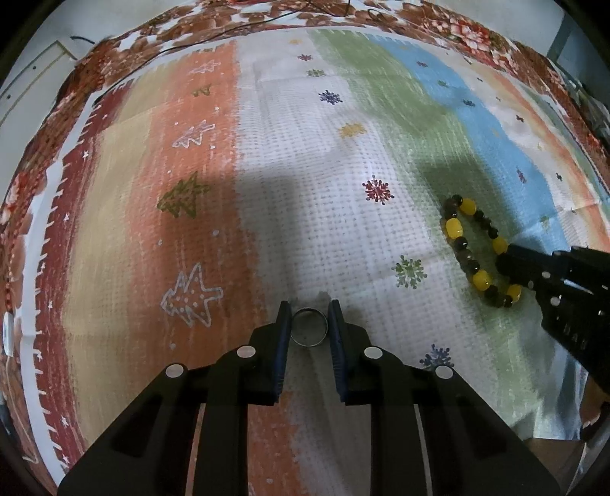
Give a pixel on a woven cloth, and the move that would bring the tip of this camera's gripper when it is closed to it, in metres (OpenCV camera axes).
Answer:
(305, 197), offset (-0.002, -0.069, 0.015)

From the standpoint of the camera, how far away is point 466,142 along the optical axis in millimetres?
178

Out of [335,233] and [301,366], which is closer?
[301,366]

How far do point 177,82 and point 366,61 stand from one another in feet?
0.816

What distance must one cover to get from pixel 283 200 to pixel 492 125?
290 mm

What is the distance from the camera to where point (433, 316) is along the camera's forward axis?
12.2 cm

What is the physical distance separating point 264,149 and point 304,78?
122mm

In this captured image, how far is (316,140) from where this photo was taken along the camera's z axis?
16.4 cm

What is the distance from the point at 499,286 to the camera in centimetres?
12.9

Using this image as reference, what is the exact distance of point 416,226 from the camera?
143 mm

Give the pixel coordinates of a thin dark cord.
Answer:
[235, 28]

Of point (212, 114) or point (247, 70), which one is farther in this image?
point (247, 70)

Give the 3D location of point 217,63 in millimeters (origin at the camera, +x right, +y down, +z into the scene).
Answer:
(-122, -251, 219)

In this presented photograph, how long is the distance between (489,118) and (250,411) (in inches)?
15.55

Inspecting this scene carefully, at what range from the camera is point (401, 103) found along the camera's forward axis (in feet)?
0.634

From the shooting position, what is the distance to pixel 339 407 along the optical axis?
4.04 inches

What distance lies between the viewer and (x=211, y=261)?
0.424 feet

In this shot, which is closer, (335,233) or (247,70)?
(335,233)

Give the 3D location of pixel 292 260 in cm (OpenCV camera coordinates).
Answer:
(-0.9, 0.5, 13.1)
